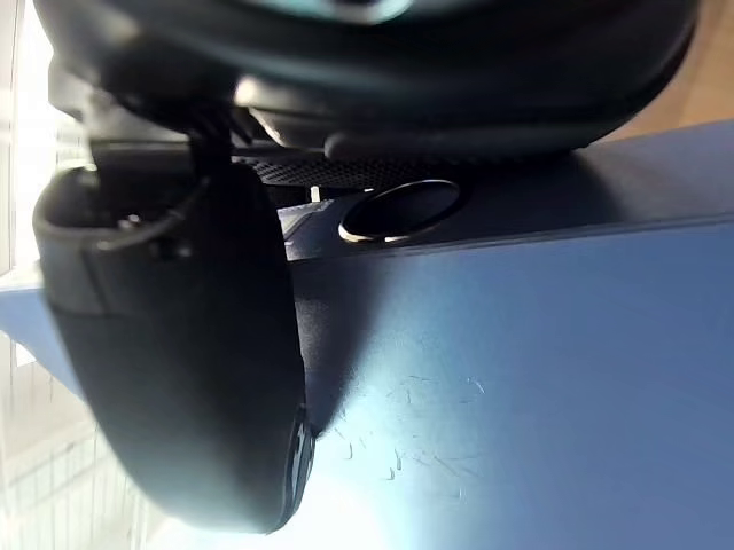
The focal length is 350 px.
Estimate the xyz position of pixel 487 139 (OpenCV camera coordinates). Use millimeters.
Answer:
(21, -25, 62)

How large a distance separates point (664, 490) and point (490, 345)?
55 millimetres

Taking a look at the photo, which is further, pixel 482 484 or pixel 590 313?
pixel 482 484

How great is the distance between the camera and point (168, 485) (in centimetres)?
6.6

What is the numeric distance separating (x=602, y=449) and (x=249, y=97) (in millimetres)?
93

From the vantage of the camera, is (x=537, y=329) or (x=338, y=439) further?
(x=338, y=439)

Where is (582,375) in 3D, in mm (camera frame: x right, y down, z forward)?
(40, 19, 66)

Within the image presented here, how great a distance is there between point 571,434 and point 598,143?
7.0 centimetres

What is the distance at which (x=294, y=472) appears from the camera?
76 mm

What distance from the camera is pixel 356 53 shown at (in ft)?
0.145

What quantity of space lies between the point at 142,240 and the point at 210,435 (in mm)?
36

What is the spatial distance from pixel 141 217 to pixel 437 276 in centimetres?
4.6

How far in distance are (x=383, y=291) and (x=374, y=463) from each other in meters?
0.052

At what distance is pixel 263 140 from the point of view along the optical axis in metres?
0.054

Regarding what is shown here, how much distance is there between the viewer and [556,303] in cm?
6.1

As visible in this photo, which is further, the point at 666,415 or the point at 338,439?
the point at 338,439

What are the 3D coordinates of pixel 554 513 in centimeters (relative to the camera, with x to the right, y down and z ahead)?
(4.5, 5.9, 8.6)

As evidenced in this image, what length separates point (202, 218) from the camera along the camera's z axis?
0.156ft

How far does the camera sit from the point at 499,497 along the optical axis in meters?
0.087

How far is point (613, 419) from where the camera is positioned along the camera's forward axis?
0.227ft

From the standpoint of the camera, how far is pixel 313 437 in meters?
0.090
